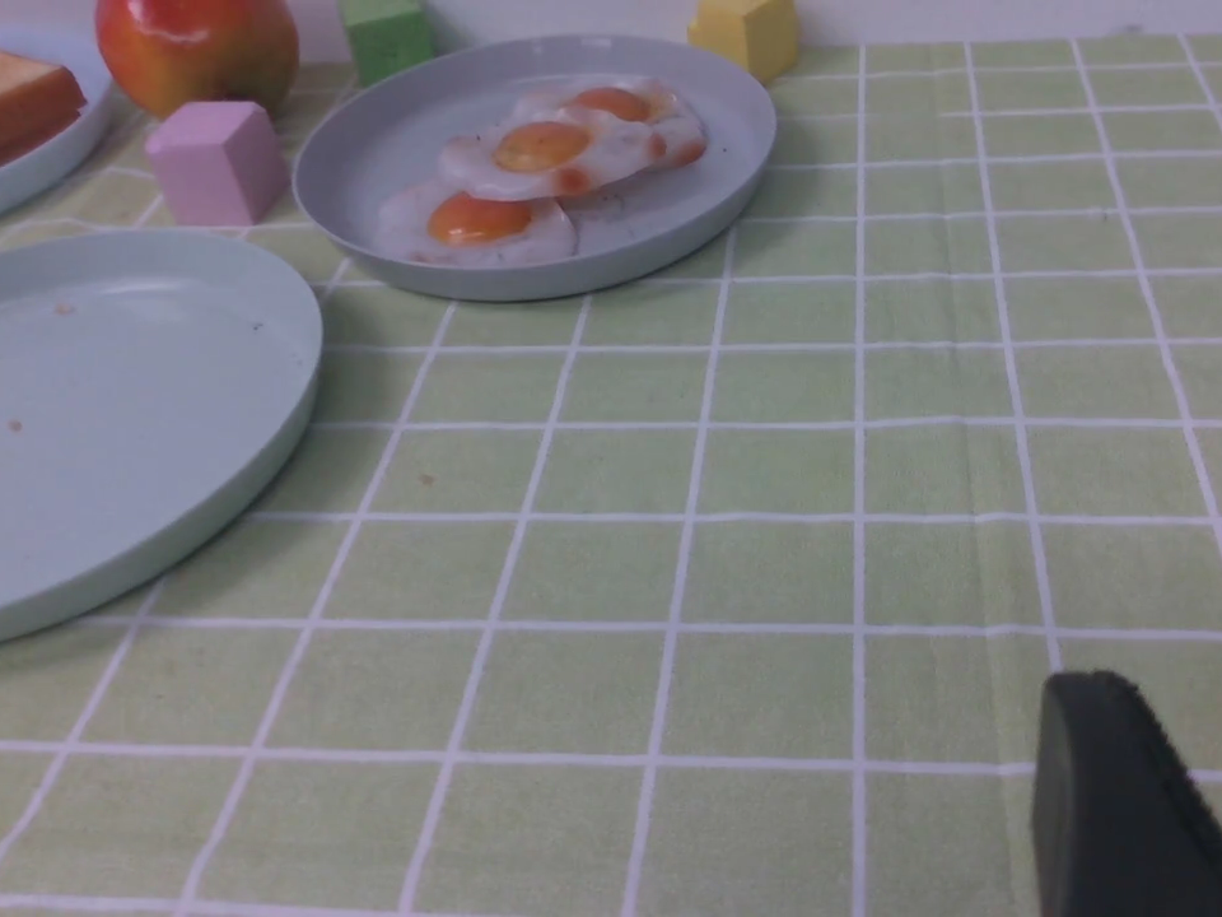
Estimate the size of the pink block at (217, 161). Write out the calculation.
Actual size ≈ 5.0 cm
Opposite edges: (197, 102), (240, 224)
Size in the image = √((240 − 197)² + (224 − 102)²) = 129 px
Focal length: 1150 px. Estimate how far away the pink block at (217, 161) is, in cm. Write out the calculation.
Depth = focal length × actual size ÷ size in the image = 1150 × 5.0 ÷ 129 = 44.6 cm
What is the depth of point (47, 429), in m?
0.366
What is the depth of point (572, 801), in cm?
26.1
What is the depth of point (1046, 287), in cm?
38.7
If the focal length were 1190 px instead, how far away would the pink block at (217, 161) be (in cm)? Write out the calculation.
Depth = focal length × actual size ÷ size in the image = 1190 × 5.0 ÷ 129 = 46.1 cm
